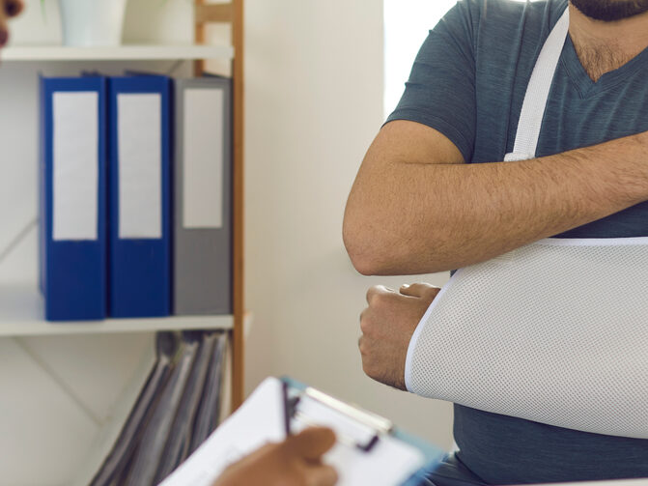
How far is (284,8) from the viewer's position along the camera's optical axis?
6.14 ft

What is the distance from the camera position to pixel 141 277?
1585mm

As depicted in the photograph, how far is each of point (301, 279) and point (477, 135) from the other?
682mm

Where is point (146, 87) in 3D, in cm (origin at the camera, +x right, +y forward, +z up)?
(-26, 154, 23)

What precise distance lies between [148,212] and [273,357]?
50cm

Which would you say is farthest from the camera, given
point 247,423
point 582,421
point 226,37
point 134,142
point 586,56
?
point 226,37

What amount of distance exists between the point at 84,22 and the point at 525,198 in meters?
0.81

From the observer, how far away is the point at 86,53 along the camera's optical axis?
1553 millimetres

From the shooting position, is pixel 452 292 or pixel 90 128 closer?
pixel 452 292

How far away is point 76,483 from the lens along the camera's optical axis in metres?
1.77

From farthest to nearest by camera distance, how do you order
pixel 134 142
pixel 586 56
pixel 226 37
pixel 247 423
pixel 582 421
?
1. pixel 226 37
2. pixel 134 142
3. pixel 586 56
4. pixel 582 421
5. pixel 247 423

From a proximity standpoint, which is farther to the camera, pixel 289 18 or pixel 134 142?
pixel 289 18

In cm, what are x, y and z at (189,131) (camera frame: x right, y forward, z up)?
(-20, 157, 17)

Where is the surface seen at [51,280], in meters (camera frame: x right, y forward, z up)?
(-0.40, 1.55, -0.06)

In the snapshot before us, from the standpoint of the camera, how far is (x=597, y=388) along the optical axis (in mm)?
1049

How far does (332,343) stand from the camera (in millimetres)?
1944

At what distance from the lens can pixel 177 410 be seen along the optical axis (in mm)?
1628

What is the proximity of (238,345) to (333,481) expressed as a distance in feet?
3.35

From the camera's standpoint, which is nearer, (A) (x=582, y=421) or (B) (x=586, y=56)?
(A) (x=582, y=421)

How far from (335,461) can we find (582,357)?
48cm

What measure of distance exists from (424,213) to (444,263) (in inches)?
2.4

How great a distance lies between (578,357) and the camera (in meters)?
1.05

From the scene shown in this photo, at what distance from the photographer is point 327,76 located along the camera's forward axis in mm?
1892
